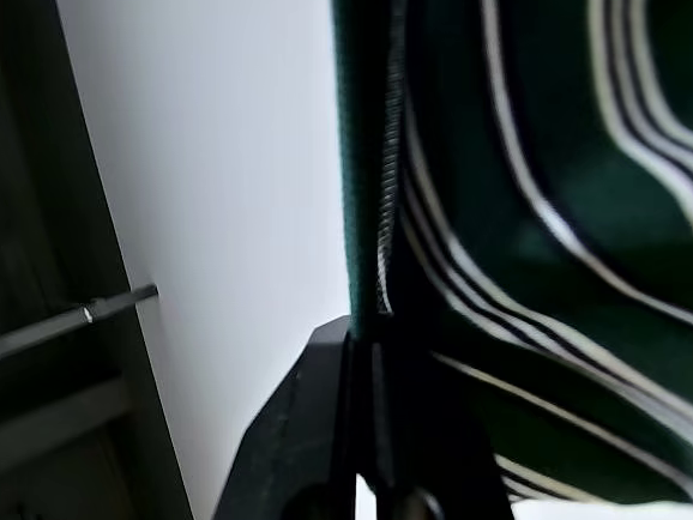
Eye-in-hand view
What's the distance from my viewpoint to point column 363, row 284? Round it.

8 cm.

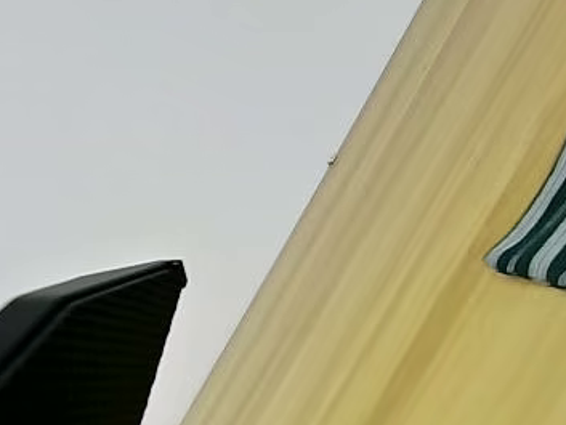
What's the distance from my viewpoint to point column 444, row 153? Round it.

40 cm.

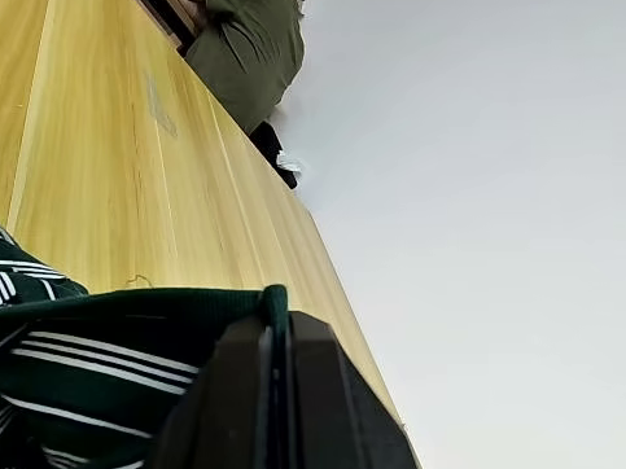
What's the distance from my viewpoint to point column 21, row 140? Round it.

30 cm.

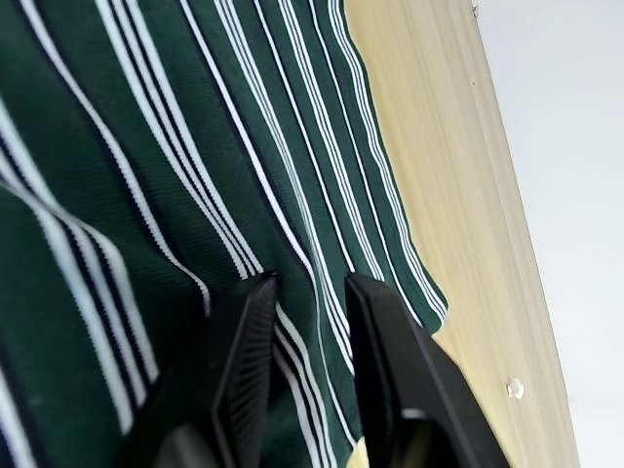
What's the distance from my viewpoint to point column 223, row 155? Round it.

10 cm.

